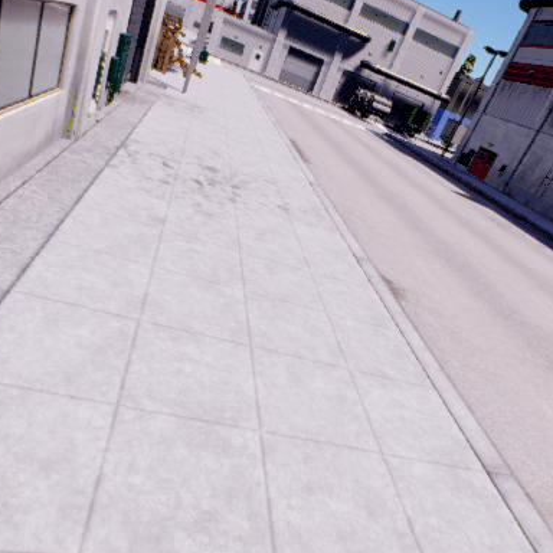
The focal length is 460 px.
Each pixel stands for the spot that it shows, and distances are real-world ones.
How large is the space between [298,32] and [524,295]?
56.7 meters

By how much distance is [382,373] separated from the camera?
5.75m

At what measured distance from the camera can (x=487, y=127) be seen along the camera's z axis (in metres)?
39.5

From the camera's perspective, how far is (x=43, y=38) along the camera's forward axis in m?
7.03

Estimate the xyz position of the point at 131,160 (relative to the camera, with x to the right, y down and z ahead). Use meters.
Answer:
(-2.96, -2.38, 9.39)

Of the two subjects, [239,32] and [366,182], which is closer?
[366,182]

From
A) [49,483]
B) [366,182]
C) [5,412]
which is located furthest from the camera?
[366,182]

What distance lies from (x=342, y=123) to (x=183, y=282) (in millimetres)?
37992

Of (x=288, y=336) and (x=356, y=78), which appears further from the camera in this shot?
(x=356, y=78)

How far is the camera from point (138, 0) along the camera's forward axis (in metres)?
15.2

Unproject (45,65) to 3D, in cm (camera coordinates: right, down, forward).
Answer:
(-376, -344, 745)

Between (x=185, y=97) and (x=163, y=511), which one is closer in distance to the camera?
(x=163, y=511)

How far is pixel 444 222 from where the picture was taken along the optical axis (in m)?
17.4

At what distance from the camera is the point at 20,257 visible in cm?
535

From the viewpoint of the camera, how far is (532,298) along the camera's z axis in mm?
12482

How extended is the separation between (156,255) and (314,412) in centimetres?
307

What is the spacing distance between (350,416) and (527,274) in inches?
497

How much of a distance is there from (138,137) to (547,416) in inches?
398

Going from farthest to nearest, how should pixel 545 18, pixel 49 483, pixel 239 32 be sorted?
pixel 239 32 > pixel 545 18 > pixel 49 483

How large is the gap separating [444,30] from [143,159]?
2549 inches

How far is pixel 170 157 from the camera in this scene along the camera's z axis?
1060 cm

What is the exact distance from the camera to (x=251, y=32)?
58373 mm

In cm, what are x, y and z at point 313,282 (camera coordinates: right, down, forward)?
(59, 10, 739)
